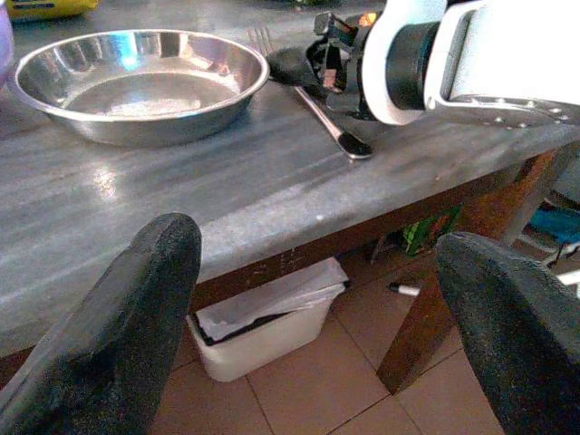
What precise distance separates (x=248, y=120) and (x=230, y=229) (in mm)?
107

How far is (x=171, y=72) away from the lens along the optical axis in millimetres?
290

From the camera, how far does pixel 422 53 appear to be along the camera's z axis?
183 millimetres

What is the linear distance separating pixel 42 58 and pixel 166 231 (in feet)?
0.804

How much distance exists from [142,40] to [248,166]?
0.520ft

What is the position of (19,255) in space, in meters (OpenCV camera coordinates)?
(-0.120, 0.016, 0.161)

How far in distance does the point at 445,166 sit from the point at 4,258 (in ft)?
0.799

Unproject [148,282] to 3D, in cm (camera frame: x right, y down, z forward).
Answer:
(-2.7, 1.2, 6.9)

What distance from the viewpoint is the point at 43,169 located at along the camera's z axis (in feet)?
0.677

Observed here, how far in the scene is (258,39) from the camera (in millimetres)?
401

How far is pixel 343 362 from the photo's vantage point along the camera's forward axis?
898mm

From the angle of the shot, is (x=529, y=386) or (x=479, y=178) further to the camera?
(x=479, y=178)

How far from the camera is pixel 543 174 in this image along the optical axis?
15.28 inches

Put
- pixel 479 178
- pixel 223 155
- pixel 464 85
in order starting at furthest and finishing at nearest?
pixel 479 178 → pixel 223 155 → pixel 464 85

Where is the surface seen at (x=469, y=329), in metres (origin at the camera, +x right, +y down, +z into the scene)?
(0.041, 0.026, 0.085)

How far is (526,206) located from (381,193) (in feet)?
1.029

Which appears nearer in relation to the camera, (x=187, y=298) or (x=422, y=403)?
(x=187, y=298)

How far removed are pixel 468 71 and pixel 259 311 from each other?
590 millimetres

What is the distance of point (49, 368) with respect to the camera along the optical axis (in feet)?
0.177

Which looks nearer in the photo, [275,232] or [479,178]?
[275,232]

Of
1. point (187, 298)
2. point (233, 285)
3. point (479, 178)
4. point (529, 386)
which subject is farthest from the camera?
point (479, 178)

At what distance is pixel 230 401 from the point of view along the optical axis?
0.812 meters

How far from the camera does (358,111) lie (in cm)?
22.4
